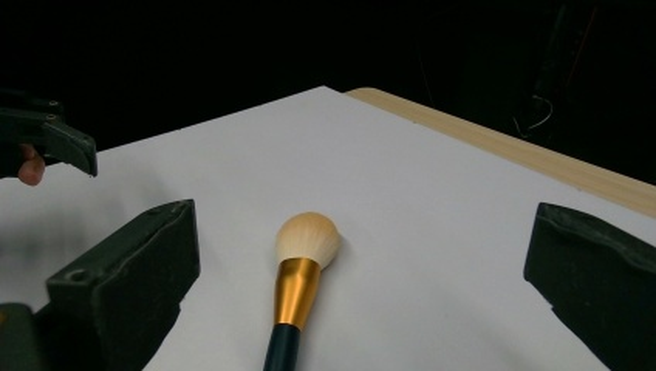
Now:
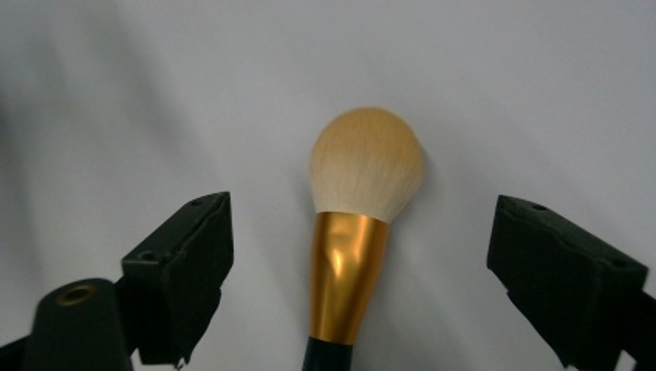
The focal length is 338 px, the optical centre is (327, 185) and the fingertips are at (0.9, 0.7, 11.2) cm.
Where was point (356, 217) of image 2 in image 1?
[299, 258]
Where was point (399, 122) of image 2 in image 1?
[323, 215]
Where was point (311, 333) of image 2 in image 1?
[275, 321]
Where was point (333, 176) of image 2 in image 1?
[287, 241]
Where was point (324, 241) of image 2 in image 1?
[281, 274]
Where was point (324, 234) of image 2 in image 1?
[282, 271]
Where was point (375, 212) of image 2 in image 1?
[310, 255]
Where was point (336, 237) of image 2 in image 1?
[288, 269]
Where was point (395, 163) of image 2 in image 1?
[319, 230]
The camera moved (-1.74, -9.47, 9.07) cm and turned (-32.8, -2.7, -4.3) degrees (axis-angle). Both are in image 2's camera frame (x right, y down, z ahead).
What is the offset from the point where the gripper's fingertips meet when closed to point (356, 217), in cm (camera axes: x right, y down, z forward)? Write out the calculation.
Match in image 1: (299, 258)
Lens distortion: small
Corrected for the turn = (299, 258) rotated by (32.8, 2.7, 4.3) degrees = (317, 56)
Disparity in y = 56 − 217 = -161 px
Pixels from centre = 56 − 185 = -129 px
Depth = (focal length × move down − pixels from centre × move ahead) / disparity = (338 × (-9.47) − (-129) × 9.07) / (-161) = (-3200.86 − (-1170.03)) / (-161) = -2030.83 / (-161) = 12.6 cm
Right of the camera = (x − centre x) × depth / focal length = (356 − 327) × 12.6 / 338 = 1.1 cm
Down from the camera = (y − centre y) × depth / focal length = (217 − 185) × 12.6 / 338 = 1.2 cm
From the fingertips = (right, down, depth) − fingertips = (1.1, 1.2, 12.6) − (0.9, 0.7, 11.2) = (0.2, 0.5, 1.4) cm
Between the fingers? maybe
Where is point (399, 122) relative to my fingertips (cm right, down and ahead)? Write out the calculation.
Match in image 1: (323, 215)
Lens distortion: small
Corrected for the turn = (323, 215) rotated by (32.8, 2.7, 4.3) degrees = (345, 8)
Disparity in y = 8 − 122 = -114 px
Pixels from centre = 8 − 185 = -177 px
Depth = (focal length × move down − pixels from centre × move ahead) / disparity = (338 × (-9.47) − (-177) × 9.07) / (-114) = (-3200.86 − (-1605.39)) / (-114) = -1595.47 / (-114) = 14.0 cm
Right of the camera = (x − centre x) × depth / focal length = (399 − 327) × 14.0 / 338 = 3.0 cm
Down from the camera = (y − centre y) × depth / focal length = (122 − 185) × 14.0 / 338 = -2.6 cm
From the fingertips = (right, down, depth) − fingertips = (3.0, -2.6, 14.0) − (0.9, 0.7, 11.2) = (2.1, -3.3, 2.8) cm
Between the fingers? no
